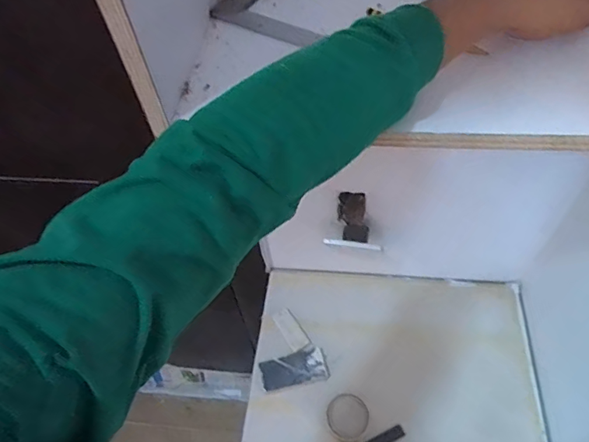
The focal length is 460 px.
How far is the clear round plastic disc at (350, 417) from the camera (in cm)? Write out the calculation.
Edges: (347, 393), (347, 441)
Real size ≈ 9.7 cm
Size in pixels = 441 - 393 = 48 px
Distance from the camera = focal length · real size / size in pixels = 460 · 9.7 / 48 = 93.0 cm
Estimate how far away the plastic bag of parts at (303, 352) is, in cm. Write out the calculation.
Edges: (281, 309), (298, 385)
Real size ≈ 16.7 cm
Size in pixels = √((298 - 281)² + (385 - 309)²) = 78 px
Distance from the camera = focal length · real size / size in pixels = 460 · 16.7 / 78 = 98.5 cm
